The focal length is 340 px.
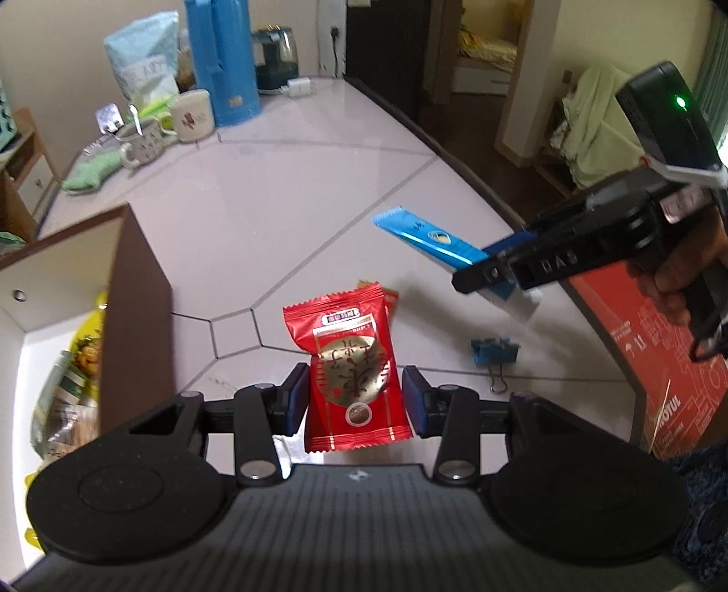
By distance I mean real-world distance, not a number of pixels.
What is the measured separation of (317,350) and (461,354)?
0.200m

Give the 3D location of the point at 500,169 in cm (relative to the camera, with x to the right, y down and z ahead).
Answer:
(86.2, -74.3, 185.9)

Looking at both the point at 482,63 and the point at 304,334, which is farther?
the point at 482,63

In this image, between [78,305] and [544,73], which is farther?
[544,73]

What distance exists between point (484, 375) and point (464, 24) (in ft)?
12.139

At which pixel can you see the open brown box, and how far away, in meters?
[137,292], 0.235 meters

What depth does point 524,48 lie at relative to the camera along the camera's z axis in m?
1.460

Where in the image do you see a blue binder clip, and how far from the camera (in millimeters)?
(495, 353), 283 millimeters

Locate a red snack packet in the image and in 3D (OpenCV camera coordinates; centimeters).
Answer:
[353, 371], at (-0.3, 3.3, 13.7)

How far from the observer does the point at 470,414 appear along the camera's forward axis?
0.083 meters

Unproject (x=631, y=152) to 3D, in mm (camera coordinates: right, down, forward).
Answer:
(1379, -700, 1193)

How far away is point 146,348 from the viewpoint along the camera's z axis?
228mm

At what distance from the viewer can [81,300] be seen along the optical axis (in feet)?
0.949

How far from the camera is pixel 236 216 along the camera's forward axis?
417mm

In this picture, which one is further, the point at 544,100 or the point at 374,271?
the point at 544,100

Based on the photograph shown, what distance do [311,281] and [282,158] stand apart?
0.266 m

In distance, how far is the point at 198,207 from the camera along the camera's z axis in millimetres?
430

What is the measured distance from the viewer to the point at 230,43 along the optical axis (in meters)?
0.470

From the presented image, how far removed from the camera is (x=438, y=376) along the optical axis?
290 mm

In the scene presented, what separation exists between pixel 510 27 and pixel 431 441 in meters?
4.509
